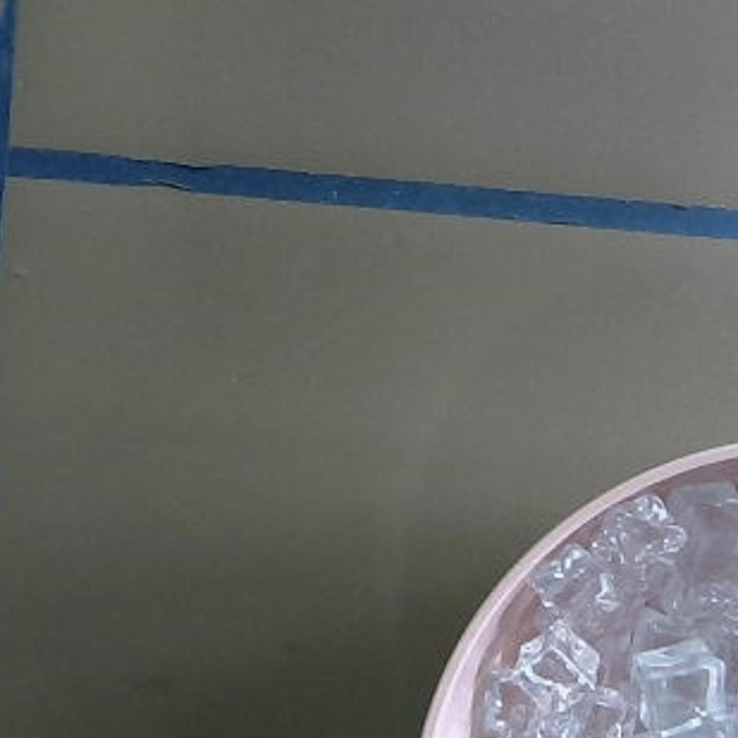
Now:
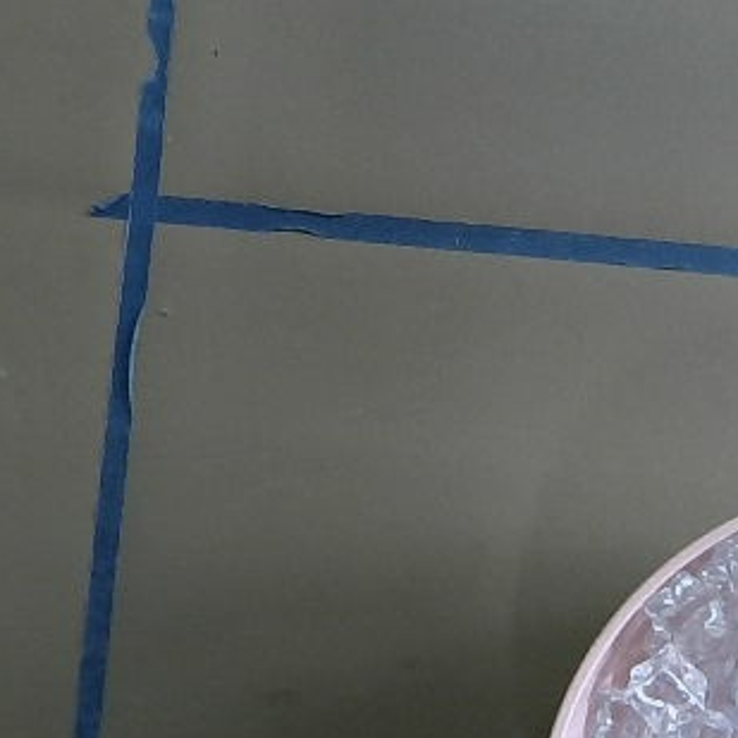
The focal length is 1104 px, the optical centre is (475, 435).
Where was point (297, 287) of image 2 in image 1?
[163, 246]
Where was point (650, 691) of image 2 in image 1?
[539, 670]
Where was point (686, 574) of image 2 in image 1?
[576, 546]
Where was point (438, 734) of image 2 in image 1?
[324, 720]
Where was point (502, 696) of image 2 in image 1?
[392, 677]
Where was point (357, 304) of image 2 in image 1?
[228, 263]
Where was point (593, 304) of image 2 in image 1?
[481, 262]
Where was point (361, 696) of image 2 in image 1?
[242, 682]
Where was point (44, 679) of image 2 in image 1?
out of view
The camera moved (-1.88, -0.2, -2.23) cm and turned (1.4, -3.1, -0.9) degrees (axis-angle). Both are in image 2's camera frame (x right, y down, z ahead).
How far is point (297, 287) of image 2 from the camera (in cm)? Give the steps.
Match in image 1: (163, 246)
Lens distortion: small
Without the rotation = (163, 246) rotated by (-1.4, 3.1, 0.9) degrees = (230, 272)
Shift in x = 230 - 297 = -67 px
Pixels from centre = 230 - 475 = -245 px
Depth = (focal length · move right - pixels from centre · move ahead) / shift = (1104 · (-1.88) - (-245) · (-2.23)) / (-67) = (-2075.52 - 546.35) / (-67) = -2621.87 / (-67) = 39.1 cm
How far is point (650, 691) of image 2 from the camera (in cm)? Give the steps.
Match in image 1: (539, 670)
Lens distortion: small
Without the rotation = (539, 670) rotated by (-1.4, 3.1, 0.9) degrees = (596, 701)
Shift in x = 596 - 650 = -54 px
Pixels from centre = 596 - 475 = 121 px
Depth = (focal length · move right - pixels from centre · move ahead) / shift = (1104 · (-1.88) - 121 · (-2.23)) / (-54) = (-2075.52 - (-269.83)) / (-54) = -1805.69 / (-54) = 33.4 cm
